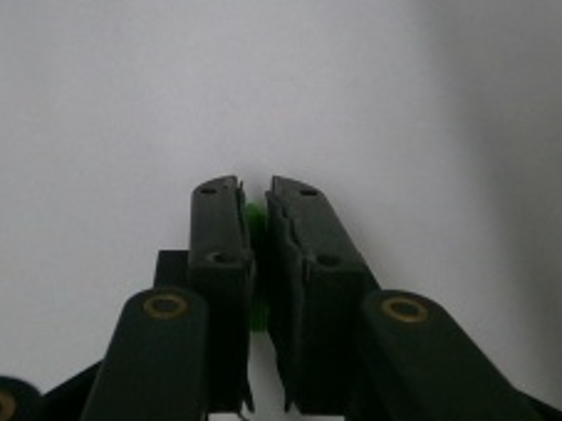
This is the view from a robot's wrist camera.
### What is the distance between the camera and the spot at pixel (80, 117)? [millimetres] A rough figure will do. Answer in JSON.
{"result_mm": 116}

### Checking: how far is the spot at pixel (281, 26) from my camera right now? [millimetres] A rough figure will do. Answer in JSON.
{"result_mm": 120}

### Estimate the distance from the camera to the spot at pixel (372, 229). [millimetres] A rough figure will do. Answer in JSON.
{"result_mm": 114}

### please estimate depth for the spot at pixel (536, 362)
[millimetres] A rough figure will do. Answer in JSON.
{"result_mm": 111}

### depth of the spot at pixel (278, 68)
[millimetres] A rough figure will do. Answer in JSON.
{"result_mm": 119}

### Compute the depth of the spot at pixel (80, 23) in camera coordinates. [millimetres] A rough figure will do. Answer in JSON.
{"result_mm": 120}

